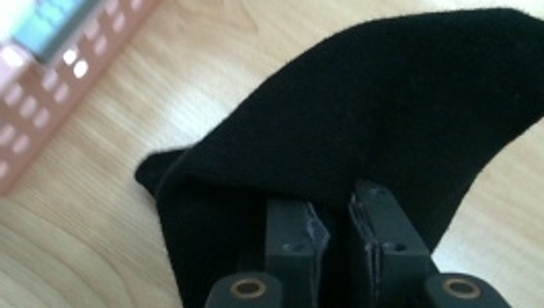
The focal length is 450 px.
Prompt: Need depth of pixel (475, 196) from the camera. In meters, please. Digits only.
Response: 0.246

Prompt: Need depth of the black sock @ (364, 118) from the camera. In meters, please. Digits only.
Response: 0.111

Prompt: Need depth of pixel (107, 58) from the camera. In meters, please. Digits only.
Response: 0.240

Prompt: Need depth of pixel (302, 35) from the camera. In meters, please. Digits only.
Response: 0.260

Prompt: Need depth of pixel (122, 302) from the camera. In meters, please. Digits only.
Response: 0.217

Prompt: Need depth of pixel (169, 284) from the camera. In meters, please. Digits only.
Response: 0.221

